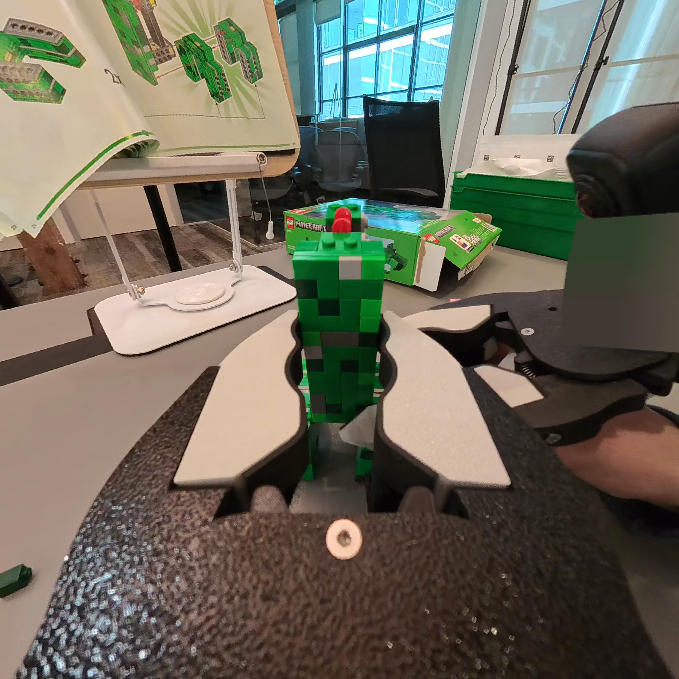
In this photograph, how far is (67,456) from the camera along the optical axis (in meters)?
0.21

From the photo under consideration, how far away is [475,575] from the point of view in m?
0.05

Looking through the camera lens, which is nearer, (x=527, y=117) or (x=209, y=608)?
(x=209, y=608)

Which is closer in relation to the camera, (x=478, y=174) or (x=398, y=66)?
(x=478, y=174)

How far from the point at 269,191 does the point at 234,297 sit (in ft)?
8.80

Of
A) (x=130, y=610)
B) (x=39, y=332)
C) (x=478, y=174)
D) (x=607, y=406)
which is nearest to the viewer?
(x=130, y=610)

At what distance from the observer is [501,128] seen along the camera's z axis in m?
3.59

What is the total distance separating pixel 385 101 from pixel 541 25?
11.564ft

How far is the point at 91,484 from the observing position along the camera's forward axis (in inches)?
7.53

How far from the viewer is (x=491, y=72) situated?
11.000 ft

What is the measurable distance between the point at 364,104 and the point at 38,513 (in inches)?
56.41

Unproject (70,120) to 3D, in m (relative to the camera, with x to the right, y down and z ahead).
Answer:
(-0.188, -0.153, 0.203)

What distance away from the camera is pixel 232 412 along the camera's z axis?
78 millimetres

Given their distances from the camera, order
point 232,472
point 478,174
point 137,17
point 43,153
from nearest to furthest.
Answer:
point 232,472 → point 43,153 → point 137,17 → point 478,174

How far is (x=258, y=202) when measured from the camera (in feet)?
9.22

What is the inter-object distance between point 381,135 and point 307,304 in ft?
4.56

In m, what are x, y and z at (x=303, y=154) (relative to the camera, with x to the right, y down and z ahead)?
(-0.429, -2.210, 3.461)

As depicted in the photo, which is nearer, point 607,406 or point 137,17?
point 607,406

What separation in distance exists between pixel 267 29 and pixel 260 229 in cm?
282.3

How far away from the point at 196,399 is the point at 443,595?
0.07 m

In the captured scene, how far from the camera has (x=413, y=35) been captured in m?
3.94

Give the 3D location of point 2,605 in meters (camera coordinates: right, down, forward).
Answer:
(-0.161, 0.126, 0.143)

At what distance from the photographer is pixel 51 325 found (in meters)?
0.35
